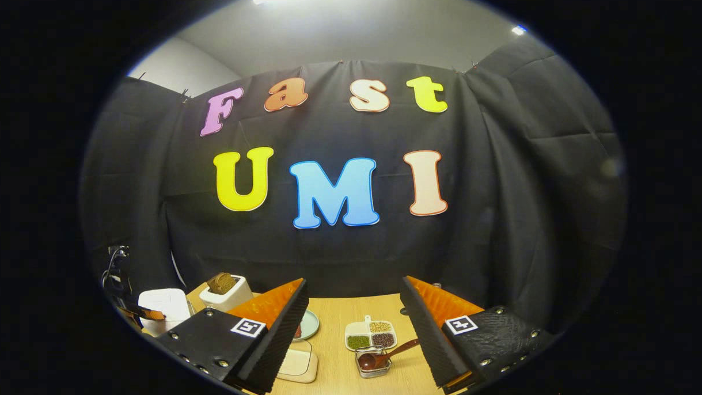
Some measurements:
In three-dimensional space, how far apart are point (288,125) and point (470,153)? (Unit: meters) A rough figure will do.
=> 0.82 meters.
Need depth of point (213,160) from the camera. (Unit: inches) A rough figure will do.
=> 27 inches.
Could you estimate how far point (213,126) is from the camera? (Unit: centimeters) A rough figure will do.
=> 67 centimeters.
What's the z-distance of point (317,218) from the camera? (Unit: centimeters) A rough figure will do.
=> 71 centimeters.
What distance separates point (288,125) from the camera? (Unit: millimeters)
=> 713 millimeters.
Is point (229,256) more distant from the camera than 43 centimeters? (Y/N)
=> Y.
